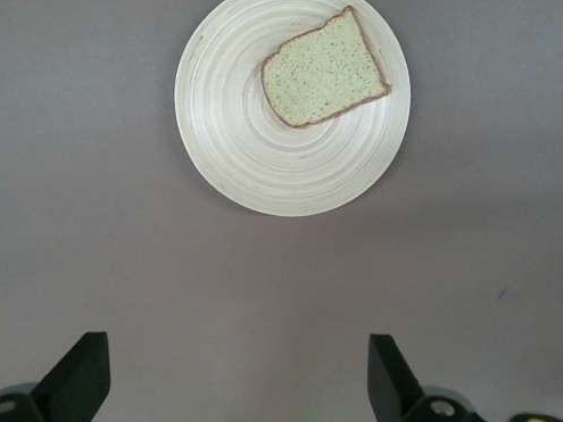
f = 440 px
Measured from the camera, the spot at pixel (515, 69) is 0.59 m away.
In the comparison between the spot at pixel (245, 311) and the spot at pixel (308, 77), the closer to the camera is the spot at pixel (308, 77).
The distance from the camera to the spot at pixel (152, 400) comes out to 0.70 m.
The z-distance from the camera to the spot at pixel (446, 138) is 0.61 m.
